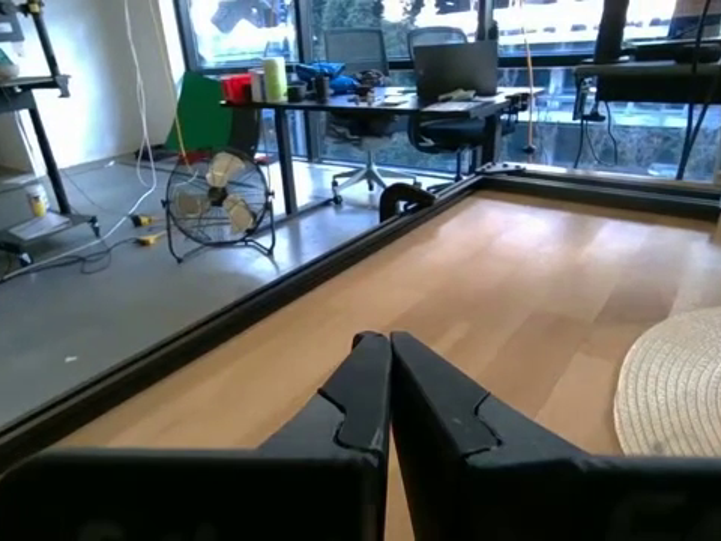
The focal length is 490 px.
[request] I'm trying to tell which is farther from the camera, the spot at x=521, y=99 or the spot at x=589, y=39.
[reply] spot at x=589, y=39
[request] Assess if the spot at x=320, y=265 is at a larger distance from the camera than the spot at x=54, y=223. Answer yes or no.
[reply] No.
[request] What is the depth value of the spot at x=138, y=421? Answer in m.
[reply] 0.33
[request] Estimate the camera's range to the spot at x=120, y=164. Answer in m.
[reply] 4.68
